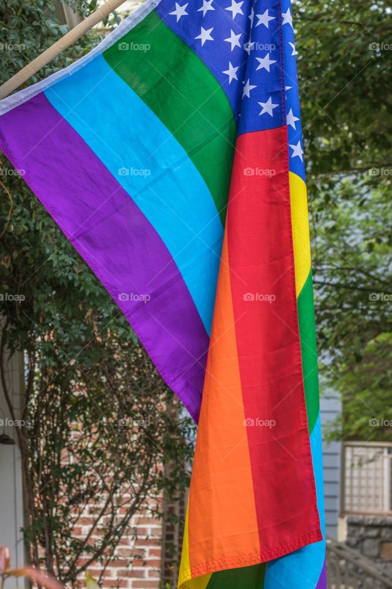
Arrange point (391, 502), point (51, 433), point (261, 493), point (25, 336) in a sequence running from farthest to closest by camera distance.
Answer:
point (391, 502) > point (51, 433) > point (25, 336) > point (261, 493)

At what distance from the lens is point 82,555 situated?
23.4 feet

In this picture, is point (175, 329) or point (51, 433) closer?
point (175, 329)

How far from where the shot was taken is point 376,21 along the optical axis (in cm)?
711

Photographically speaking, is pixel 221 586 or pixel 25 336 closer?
pixel 221 586

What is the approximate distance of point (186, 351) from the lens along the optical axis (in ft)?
9.52

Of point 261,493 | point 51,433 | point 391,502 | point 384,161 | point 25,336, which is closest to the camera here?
point 261,493

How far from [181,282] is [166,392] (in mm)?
3604

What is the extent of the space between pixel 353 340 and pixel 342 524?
6.15 meters

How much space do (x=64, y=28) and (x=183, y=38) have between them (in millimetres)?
914

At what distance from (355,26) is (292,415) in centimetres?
528

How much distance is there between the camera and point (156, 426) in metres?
6.51

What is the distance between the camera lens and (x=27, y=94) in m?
2.81

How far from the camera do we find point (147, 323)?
2.85 metres

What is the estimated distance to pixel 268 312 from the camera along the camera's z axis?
292 centimetres

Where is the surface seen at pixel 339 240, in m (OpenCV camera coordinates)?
(1.69, -0.64, 9.90)

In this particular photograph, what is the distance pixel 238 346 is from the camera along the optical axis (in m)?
2.90

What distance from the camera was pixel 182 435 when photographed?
681 cm

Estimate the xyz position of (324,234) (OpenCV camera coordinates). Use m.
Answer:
(1.41, -0.66, 9.14)

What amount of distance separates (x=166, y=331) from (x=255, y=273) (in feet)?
1.24

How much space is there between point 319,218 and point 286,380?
210 inches

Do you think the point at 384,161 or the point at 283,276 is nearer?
the point at 283,276

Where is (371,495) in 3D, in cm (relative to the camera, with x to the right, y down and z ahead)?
(294, 337, 1420)
